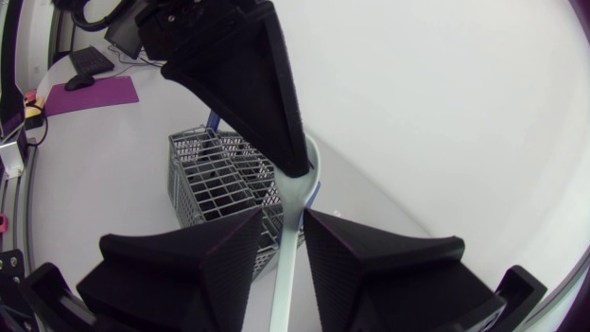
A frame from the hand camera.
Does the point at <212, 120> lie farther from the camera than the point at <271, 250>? yes
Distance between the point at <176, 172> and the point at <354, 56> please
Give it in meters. approx. 0.663 meters
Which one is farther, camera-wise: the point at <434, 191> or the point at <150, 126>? the point at <434, 191>
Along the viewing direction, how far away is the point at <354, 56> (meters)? approx. 0.658 meters
